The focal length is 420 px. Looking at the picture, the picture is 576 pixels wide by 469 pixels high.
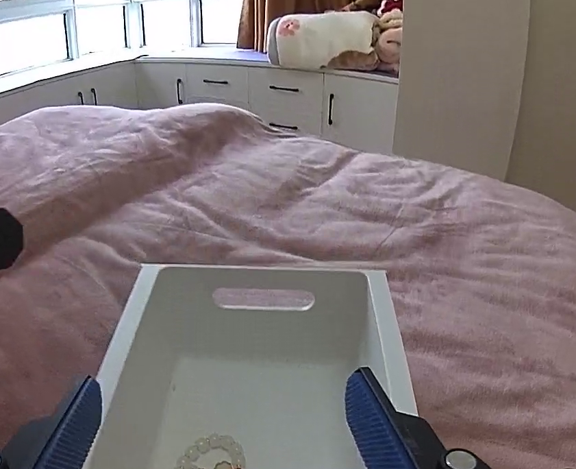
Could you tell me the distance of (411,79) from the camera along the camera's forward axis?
1.18m

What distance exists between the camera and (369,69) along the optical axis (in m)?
1.56

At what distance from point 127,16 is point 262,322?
2965mm

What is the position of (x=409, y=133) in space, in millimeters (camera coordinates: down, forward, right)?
(-317, 1261, 387)

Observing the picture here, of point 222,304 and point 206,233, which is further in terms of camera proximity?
point 206,233

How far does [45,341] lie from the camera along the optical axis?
324mm

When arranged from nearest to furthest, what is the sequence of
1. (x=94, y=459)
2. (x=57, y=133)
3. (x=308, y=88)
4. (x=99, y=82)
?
(x=94, y=459) → (x=57, y=133) → (x=308, y=88) → (x=99, y=82)

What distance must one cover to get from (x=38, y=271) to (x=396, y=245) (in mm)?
427

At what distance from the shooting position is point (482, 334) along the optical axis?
37.9 cm

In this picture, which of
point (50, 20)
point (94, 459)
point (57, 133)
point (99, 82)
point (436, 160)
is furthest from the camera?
point (50, 20)

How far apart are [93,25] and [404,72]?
86.40 inches

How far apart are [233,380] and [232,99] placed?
1.70 meters

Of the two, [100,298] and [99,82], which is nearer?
[100,298]

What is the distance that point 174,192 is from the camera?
586 mm

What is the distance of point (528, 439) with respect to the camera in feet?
0.89

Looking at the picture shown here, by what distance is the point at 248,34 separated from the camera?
85.42 inches

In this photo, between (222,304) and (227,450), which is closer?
(227,450)

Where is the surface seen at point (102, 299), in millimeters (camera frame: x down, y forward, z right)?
(63, 383, -182)

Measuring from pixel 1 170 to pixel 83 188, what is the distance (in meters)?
0.36

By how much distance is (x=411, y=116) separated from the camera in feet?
4.05

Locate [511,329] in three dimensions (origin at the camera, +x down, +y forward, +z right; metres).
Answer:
(0.092, 0.385, 0.236)

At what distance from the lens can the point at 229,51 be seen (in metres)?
2.07

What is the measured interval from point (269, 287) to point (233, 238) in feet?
0.66
